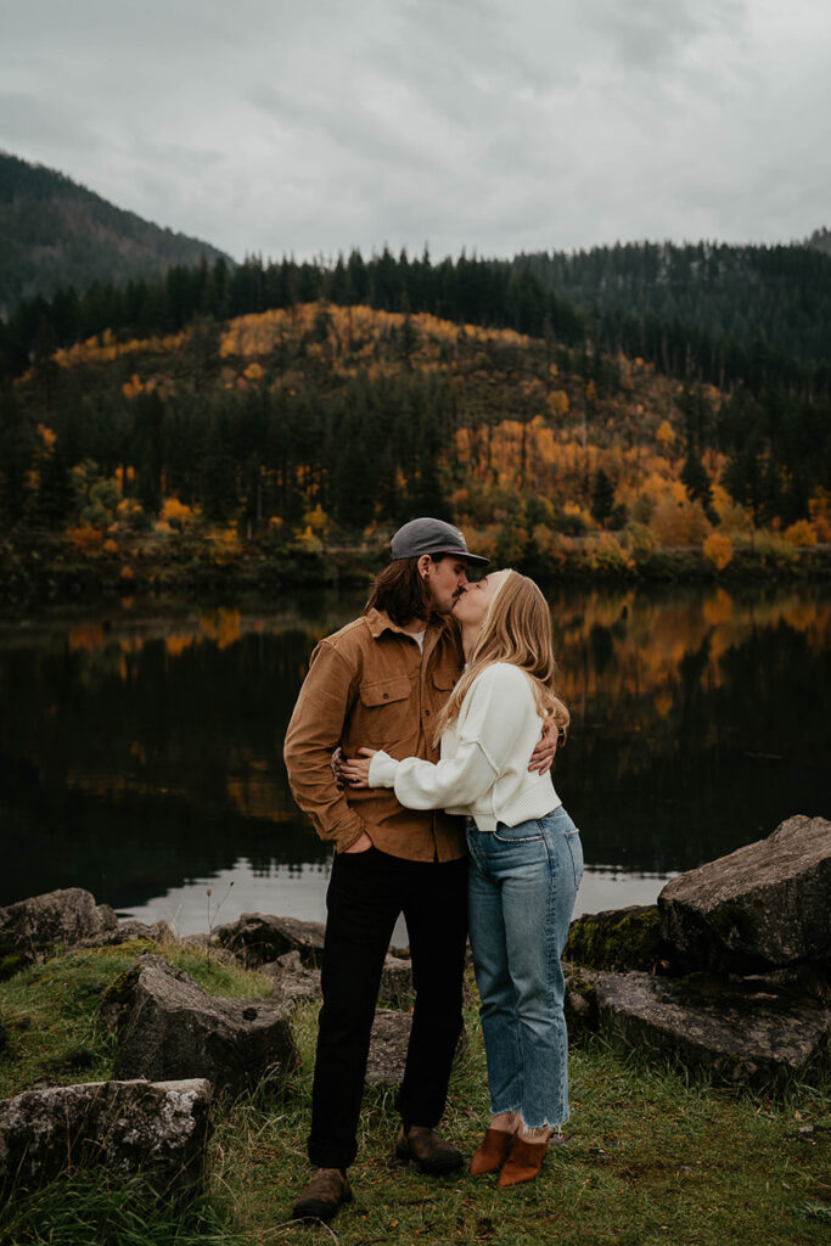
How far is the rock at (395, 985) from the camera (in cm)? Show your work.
Endpoints: (401, 957), (394, 1009)
Real span ≈ 36.6 cm
Span in the image = sqrt((401 - 394)^2 + (1009 - 957)^2) = 52 px
Focal length ≈ 990 px
Depth = focal length * real span / span in the image = 990 * 36.6 / 52 = 696.8 cm
